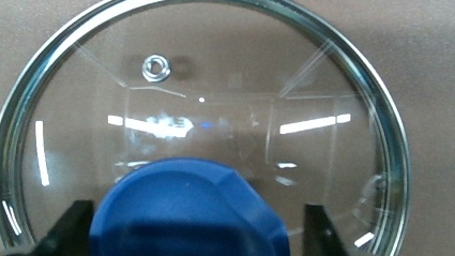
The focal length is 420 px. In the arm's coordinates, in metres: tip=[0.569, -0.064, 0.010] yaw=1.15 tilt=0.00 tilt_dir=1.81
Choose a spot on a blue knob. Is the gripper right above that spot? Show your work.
Blue knob: at (186, 238)
Going straight down, the gripper lands at: (198, 233)
Error right in the picture ~ -0.001 m
Error up in the picture ~ 0.018 m
Picture right, in the arm's axes = (cos(yaw), sin(yaw)) = (cos(1.15), sin(1.15)) = (0.408, 0.913)
Picture up, in the arm's axes = (-sin(yaw), cos(yaw)) = (-0.913, 0.408)
Move = error right * picture right + error up * picture up = -0.001 * (0.408, 0.913) + 0.018 * (-0.913, 0.408) = (-0.017, 0.006) m
New position = tip + move = (0.569, -0.064) + (-0.017, 0.006) = (0.552, -0.058) m
Distance to move = sqrt((-0.017)**2 + 0.006**2) = 0.018 m
Lined up (within 0.02 m)? 0.018 < 0.02, so yes
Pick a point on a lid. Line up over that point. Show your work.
Lid: at (223, 72)
Going straight down, the gripper lands at: (198, 233)
Error right in the picture ~ 0.010 m
Error up in the picture ~ 0.063 m
Picture right, in the arm's axes = (cos(yaw), sin(yaw)) = (cos(1.15), sin(1.15)) = (0.408, 0.913)
Picture up, in the arm's axes = (-sin(yaw), cos(yaw)) = (-0.913, 0.408)
Move = error right * picture right + error up * picture up = 0.010 * (0.408, 0.913) + 0.063 * (-0.913, 0.408) = (-0.053, 0.035) m
New position = tip + move = (0.569, -0.064) + (-0.053, 0.035) = (0.516, -0.029) m
Distance to move = sqrt((-0.053)**2 + 0.035**2) = 0.064 m
Lined up to begin with (within 0.02 m)? 0.064 >= 0.02, so no
